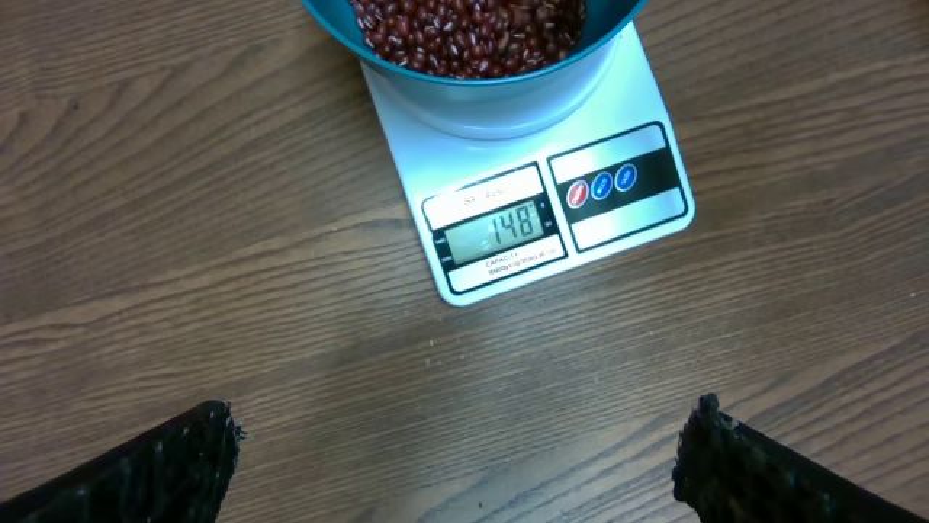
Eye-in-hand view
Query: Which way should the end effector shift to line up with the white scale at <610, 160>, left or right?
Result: Right
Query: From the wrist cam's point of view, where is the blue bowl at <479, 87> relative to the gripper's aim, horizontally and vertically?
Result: Right: 0.006 m, up: 0.053 m
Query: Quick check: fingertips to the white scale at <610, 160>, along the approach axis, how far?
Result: About 0.188 m
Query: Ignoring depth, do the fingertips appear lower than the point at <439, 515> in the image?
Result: No
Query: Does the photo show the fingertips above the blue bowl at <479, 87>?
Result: No
